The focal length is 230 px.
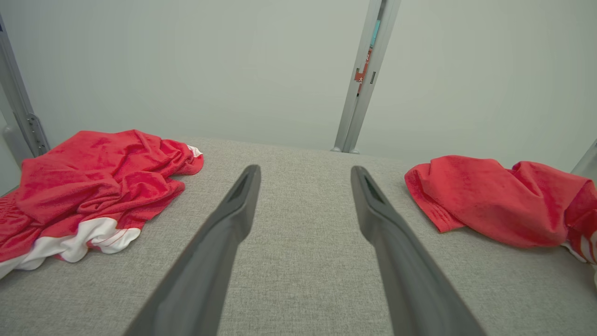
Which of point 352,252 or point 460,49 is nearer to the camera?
point 352,252

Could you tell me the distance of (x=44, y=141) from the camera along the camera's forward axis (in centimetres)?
70.9

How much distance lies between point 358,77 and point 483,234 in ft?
1.70

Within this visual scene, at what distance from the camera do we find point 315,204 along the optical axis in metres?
0.29

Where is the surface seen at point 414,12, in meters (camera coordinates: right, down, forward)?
(0.313, -0.391, 0.595)

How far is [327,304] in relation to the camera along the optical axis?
0.631ft

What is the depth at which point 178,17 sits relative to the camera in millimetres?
577

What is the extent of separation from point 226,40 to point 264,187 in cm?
48.8

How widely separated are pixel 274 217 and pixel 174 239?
0.347ft

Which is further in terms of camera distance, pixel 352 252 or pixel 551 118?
pixel 551 118

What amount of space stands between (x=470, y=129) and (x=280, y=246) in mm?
826

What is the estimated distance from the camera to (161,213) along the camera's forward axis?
9.85 inches

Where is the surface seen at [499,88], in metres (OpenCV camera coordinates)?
(0.638, -0.224, 0.696)

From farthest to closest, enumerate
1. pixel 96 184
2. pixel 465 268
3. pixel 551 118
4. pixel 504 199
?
pixel 551 118 → pixel 504 199 → pixel 465 268 → pixel 96 184

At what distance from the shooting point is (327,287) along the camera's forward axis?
0.670ft

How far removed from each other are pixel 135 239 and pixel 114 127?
669mm

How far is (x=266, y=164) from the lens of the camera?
37.0 centimetres

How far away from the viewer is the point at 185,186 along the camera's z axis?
295 mm

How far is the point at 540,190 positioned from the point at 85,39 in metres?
1.00

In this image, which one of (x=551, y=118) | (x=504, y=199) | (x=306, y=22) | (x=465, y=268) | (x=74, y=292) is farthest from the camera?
(x=551, y=118)

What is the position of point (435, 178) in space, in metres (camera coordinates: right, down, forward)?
(0.190, 0.026, 0.309)

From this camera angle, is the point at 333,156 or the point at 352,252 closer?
the point at 352,252

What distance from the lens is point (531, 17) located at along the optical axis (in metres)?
0.60
